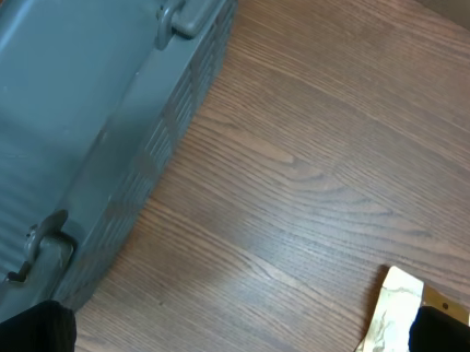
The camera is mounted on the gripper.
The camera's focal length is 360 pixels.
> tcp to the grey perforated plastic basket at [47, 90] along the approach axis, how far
Around 34.2 centimetres.
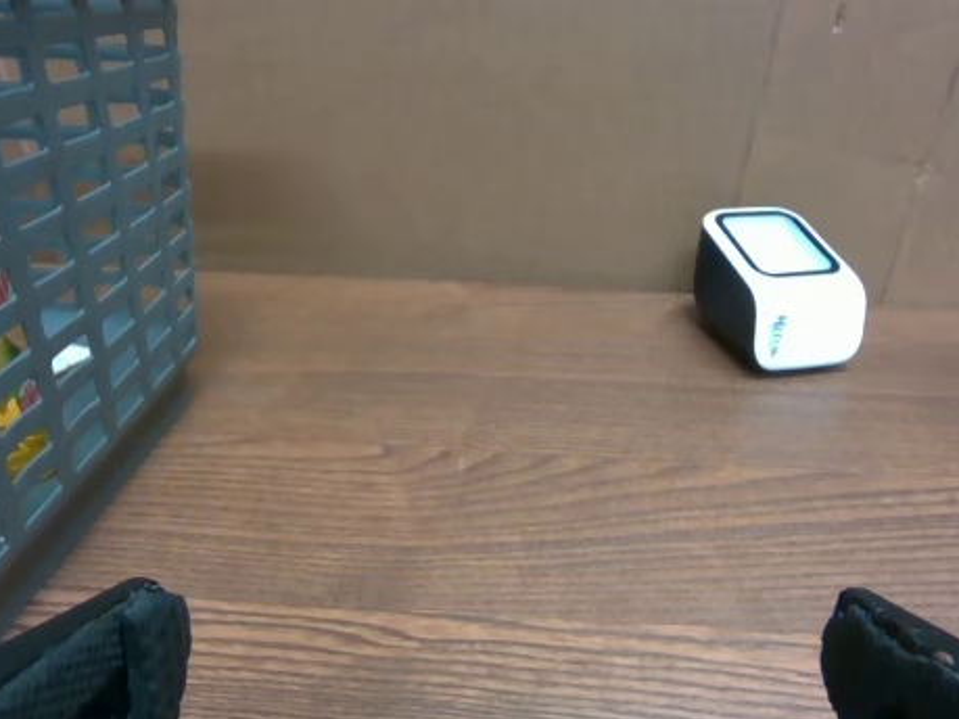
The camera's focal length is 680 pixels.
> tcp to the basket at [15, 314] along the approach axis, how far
Around 16.2 centimetres.
